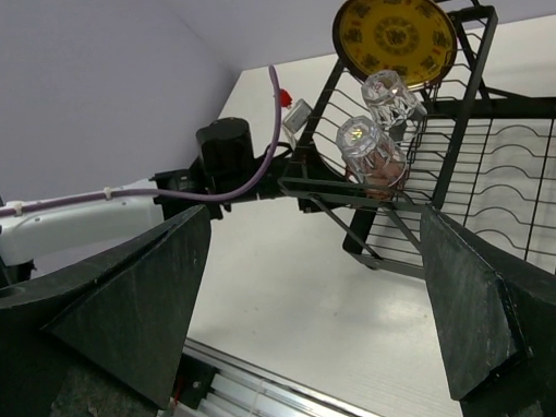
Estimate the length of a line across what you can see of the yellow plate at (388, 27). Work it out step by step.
True span ≈ 14.6 cm
Edges: (334, 25), (455, 46)
Span in the image = sqrt((455 - 334)^2 + (46 - 25)^2) = 123 px
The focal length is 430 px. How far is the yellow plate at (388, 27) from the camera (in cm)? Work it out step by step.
Depth = focal length * true span / span in the image = 430 * 14.6 / 123 = 51.0 cm
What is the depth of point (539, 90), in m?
0.691
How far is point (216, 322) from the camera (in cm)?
79.1
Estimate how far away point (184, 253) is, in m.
0.126
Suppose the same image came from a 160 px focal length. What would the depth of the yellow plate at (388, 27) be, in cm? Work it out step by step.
Depth = focal length * true span / span in the image = 160 * 14.6 / 123 = 19.0 cm
